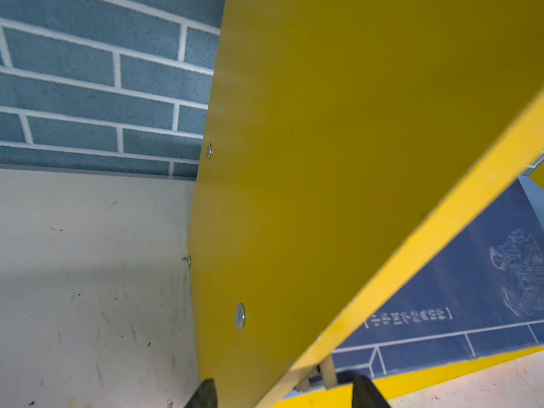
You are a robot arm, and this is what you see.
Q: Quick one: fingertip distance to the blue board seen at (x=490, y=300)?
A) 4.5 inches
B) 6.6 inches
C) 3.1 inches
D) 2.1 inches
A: A
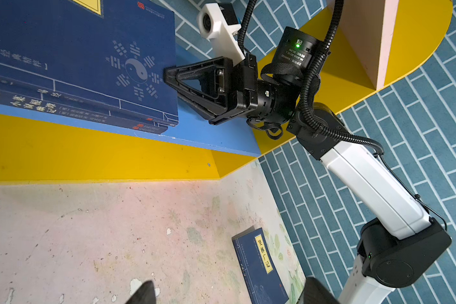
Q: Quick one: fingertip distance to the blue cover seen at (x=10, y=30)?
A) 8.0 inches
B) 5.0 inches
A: A
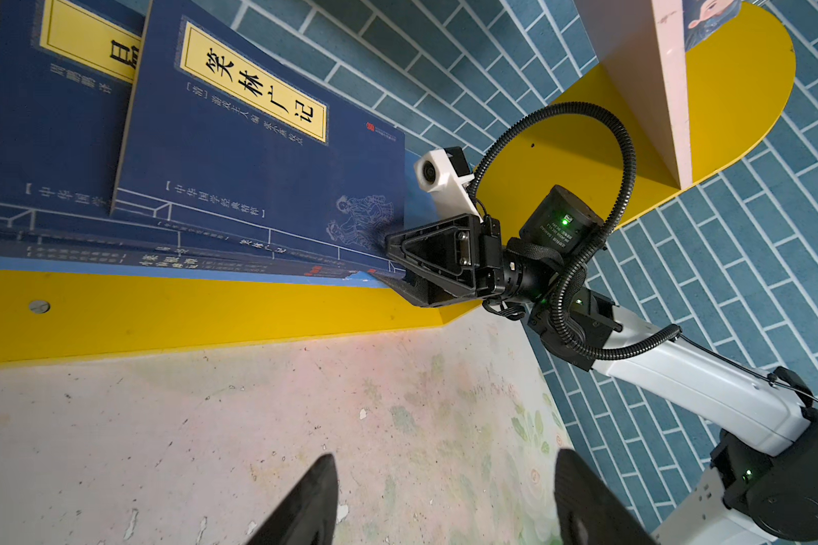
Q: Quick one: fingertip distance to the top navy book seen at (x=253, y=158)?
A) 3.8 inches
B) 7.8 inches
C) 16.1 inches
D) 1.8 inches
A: B
